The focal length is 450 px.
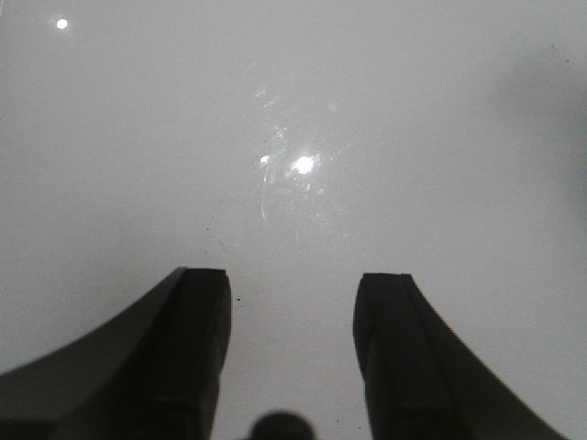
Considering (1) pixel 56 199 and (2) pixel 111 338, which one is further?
(1) pixel 56 199

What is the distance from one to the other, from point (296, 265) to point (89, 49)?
35.9cm

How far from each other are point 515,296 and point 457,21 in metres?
0.269

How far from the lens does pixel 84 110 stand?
482mm

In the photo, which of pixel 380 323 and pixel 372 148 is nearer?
pixel 380 323

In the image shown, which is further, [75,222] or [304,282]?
[75,222]

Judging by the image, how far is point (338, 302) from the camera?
1.155ft

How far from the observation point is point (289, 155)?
41.4 cm

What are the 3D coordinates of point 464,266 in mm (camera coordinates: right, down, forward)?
(131, 51, 348)

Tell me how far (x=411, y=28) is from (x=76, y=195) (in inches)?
14.44

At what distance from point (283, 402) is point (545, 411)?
177 mm

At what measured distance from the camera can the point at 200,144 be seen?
17.23 inches

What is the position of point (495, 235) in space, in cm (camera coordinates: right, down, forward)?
(15.7, 2.8, 35.3)

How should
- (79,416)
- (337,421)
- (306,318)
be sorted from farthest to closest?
(306,318) > (337,421) > (79,416)

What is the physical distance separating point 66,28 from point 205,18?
176mm

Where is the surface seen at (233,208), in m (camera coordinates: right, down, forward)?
(-0.055, 0.008, 0.402)

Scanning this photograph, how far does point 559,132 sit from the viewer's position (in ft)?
1.241

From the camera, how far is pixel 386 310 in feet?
0.322

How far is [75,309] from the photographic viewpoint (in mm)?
390

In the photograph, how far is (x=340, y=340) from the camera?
0.341 meters

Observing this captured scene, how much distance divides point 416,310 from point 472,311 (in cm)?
26.3

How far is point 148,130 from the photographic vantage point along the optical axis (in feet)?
1.496

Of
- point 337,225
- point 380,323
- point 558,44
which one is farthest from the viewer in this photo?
point 558,44
